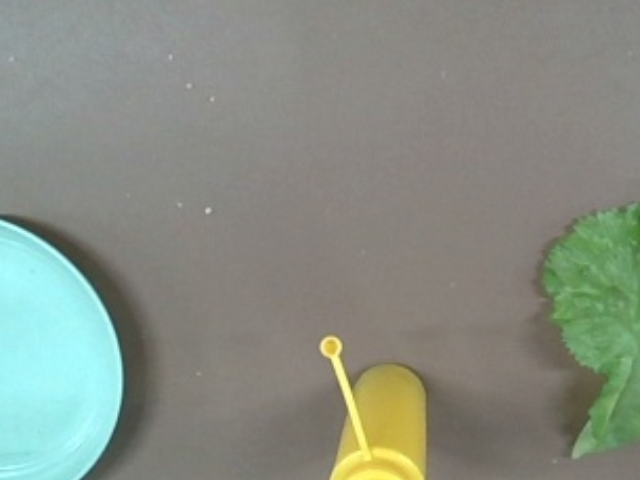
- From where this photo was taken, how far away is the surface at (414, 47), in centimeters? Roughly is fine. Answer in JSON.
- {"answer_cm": 49}
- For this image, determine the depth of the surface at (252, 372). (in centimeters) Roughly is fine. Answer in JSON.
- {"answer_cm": 54}
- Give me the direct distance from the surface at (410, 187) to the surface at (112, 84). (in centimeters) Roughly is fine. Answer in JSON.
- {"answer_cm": 19}
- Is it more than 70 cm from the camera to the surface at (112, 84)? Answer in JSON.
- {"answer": false}
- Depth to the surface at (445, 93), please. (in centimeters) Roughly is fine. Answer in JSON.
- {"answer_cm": 49}
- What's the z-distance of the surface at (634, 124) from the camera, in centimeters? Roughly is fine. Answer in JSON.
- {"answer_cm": 48}
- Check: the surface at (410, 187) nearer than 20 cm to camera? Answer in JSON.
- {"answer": false}
